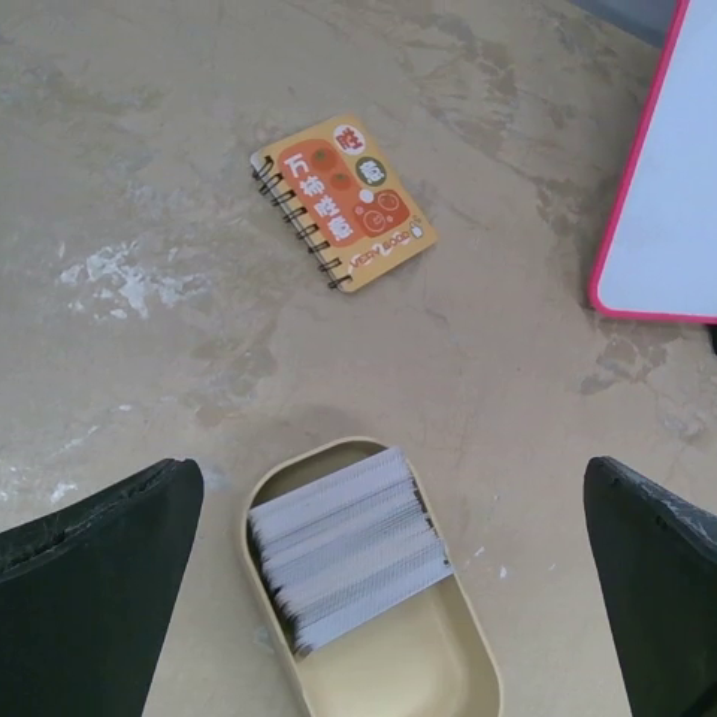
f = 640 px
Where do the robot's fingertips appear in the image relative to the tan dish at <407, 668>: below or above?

above

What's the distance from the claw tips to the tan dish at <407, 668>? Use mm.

276

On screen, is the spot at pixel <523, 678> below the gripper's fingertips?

yes

